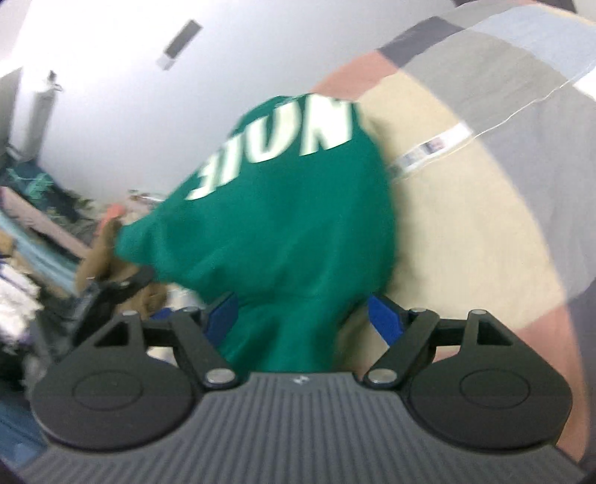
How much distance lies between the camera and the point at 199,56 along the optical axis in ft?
4.229

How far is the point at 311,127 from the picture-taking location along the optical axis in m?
0.306

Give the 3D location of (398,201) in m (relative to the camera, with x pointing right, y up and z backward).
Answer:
(0.103, 0.032, -0.283)

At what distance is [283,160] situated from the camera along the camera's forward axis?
0.302 m

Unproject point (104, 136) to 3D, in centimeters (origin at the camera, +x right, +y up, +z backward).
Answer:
(-146.1, 70.4, -157.6)

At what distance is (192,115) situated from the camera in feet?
5.112

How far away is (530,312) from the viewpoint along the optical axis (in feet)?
0.438

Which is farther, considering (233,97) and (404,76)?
(233,97)

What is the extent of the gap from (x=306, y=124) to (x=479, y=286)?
0.822 feet

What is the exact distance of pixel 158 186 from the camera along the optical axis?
1.928 metres

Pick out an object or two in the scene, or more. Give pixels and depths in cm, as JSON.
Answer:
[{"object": "patchwork bed", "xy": [466, 223], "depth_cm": 21.0}]

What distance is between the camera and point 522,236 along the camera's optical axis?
0.537 ft

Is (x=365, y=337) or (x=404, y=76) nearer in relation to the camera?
(x=365, y=337)

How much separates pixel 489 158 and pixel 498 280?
0.126 m

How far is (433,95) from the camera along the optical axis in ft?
1.055

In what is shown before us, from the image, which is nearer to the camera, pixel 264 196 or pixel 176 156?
pixel 264 196

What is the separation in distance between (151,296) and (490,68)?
796 millimetres

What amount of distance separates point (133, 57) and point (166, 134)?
0.600 metres
